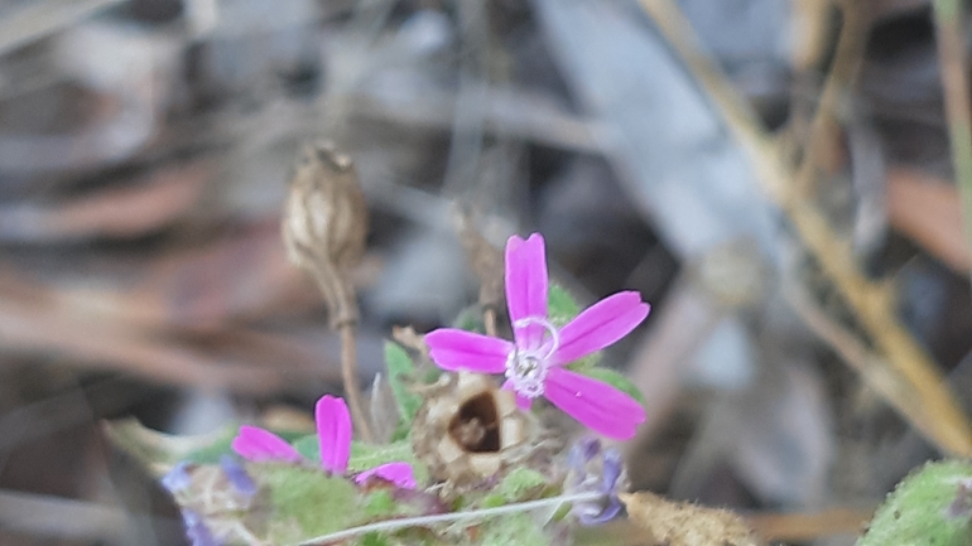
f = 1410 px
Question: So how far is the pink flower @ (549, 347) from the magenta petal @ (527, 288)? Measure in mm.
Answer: I'd say 5 mm.

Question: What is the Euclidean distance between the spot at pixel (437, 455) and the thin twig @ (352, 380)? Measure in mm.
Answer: About 28 mm, straight-line.

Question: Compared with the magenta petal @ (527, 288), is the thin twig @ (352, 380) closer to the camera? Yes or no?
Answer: no

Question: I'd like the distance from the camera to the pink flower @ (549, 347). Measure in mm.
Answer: Roughly 103 mm.

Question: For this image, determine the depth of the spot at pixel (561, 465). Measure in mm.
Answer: Approximately 101 mm.

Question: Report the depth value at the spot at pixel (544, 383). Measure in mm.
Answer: 103 mm or so.

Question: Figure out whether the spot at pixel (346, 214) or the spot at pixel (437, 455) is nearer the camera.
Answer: The closer one is the spot at pixel (437, 455).

